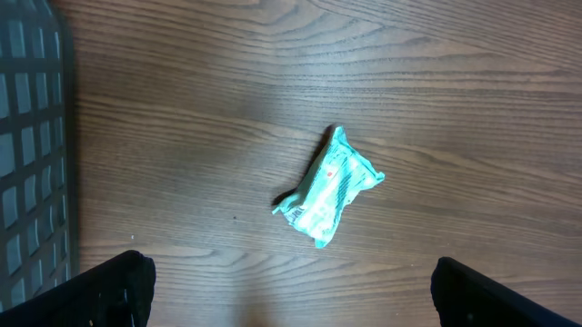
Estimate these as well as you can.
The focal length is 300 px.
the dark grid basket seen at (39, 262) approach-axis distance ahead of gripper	10.6 cm.
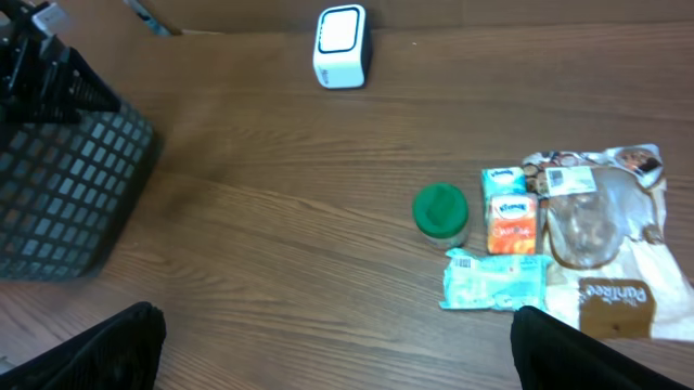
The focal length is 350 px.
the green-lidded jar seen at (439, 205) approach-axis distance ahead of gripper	30.7 cm.
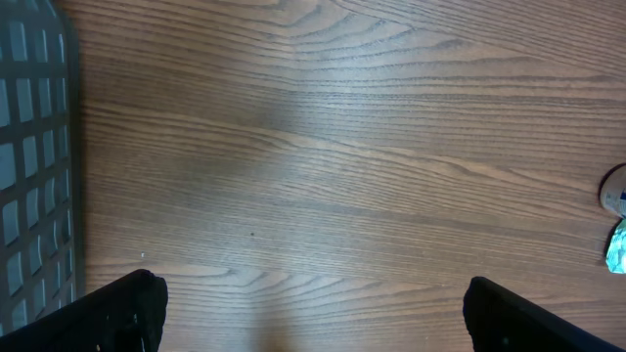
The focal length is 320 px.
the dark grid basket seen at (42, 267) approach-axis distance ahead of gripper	10.9 cm.
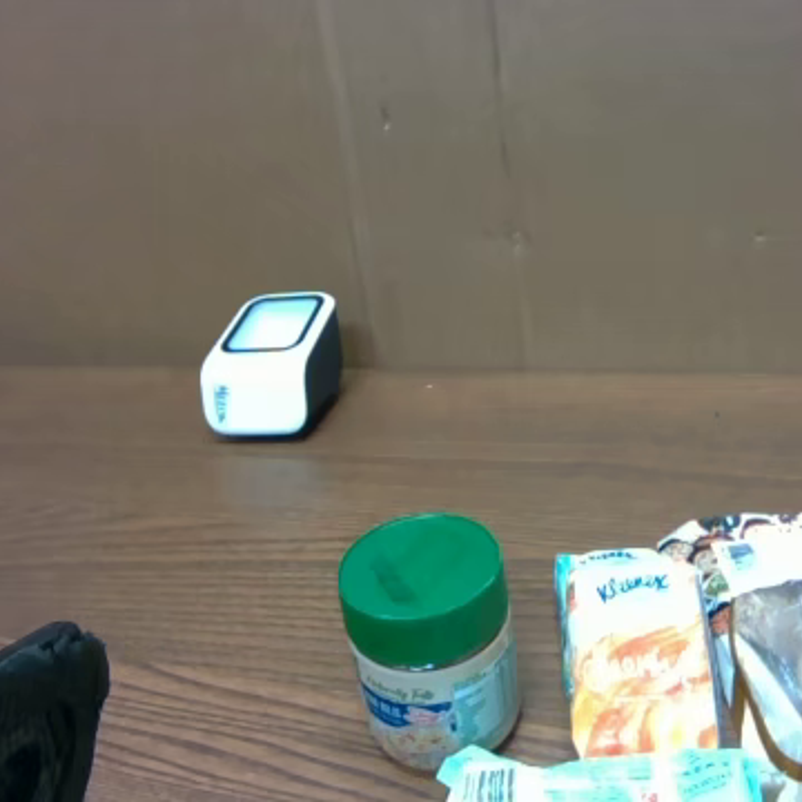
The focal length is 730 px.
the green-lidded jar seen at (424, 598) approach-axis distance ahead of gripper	13.7 cm.
